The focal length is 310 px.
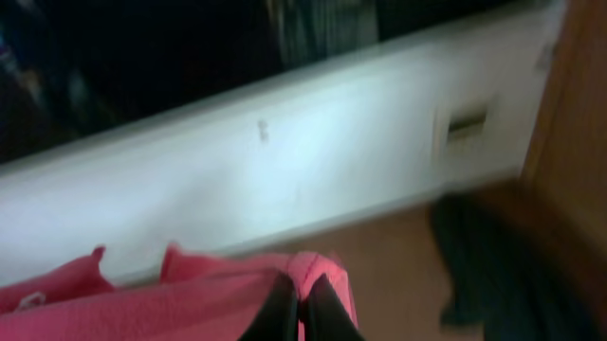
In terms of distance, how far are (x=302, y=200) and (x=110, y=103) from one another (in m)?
0.45

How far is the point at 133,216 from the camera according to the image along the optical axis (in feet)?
2.32

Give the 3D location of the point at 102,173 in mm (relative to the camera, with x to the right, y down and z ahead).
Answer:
(-397, 9, 613)

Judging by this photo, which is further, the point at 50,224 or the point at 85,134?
the point at 50,224

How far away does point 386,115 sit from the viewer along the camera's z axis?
0.62 meters

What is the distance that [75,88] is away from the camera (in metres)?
0.52

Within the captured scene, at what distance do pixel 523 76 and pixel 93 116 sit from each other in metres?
0.83

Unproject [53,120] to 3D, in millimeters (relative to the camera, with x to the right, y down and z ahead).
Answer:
(-445, -88, 549)

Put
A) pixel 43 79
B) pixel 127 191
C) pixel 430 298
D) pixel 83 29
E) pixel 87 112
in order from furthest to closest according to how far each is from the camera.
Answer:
pixel 127 191 → pixel 430 298 → pixel 87 112 → pixel 43 79 → pixel 83 29

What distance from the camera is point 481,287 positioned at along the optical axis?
569 millimetres

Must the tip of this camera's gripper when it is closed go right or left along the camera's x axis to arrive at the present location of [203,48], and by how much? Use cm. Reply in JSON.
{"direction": "left", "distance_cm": 16.0}

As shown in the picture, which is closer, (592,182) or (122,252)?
(592,182)

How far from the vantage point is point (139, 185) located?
25.47 inches

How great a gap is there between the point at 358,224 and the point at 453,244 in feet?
0.69

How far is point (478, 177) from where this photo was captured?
0.75 metres

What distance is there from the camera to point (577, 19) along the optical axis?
53.4 centimetres

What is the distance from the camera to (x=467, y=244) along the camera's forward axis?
62.9 centimetres

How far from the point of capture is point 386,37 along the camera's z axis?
0.53m

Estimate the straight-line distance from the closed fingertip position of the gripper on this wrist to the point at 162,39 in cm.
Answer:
50.9

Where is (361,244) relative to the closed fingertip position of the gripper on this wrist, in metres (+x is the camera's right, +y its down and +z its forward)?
(0.140, 0.138, 0.610)

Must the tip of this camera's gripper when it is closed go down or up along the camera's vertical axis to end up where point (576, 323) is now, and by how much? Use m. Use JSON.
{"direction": "down", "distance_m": 0.214}

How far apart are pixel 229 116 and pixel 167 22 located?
17.7 cm

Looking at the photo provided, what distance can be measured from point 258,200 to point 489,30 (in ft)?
1.88

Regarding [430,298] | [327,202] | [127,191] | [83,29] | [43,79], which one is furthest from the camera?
[327,202]

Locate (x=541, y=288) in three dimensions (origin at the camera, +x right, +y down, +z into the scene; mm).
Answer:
(430, 213, 545)

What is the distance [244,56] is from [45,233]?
62.0 cm

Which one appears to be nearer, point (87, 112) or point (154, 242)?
point (87, 112)
